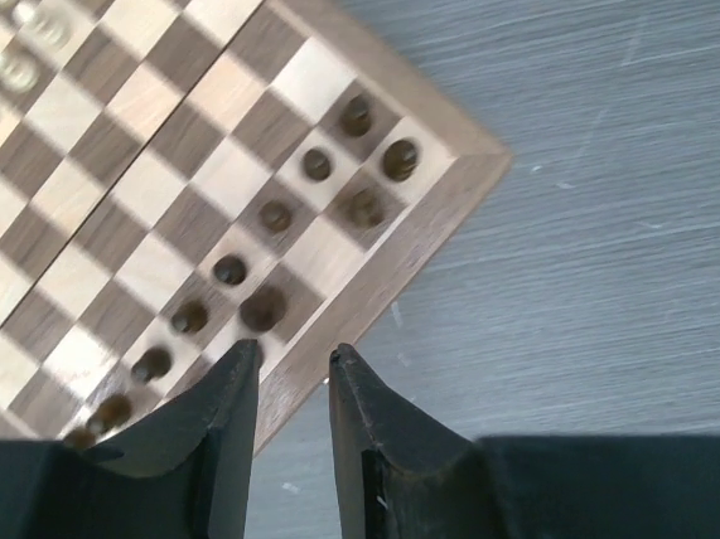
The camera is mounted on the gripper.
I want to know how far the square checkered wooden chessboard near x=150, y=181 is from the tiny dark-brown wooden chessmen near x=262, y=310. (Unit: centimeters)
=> Approximately 8.5 centimeters.
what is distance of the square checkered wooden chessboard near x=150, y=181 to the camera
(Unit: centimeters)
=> About 26.4 centimeters.
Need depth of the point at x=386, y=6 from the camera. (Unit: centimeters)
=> Somewhere near 29.3 centimeters.
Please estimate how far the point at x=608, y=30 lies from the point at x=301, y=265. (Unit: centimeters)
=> The distance is about 19.9 centimeters.
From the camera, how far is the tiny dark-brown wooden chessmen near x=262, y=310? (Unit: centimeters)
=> Its depth is about 26.8 centimeters.
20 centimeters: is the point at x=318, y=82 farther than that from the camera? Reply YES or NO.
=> YES
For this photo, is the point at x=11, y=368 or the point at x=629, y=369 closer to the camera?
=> That's the point at x=11, y=368.
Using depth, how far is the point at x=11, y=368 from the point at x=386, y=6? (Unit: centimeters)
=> I'd say 27.2 centimeters.
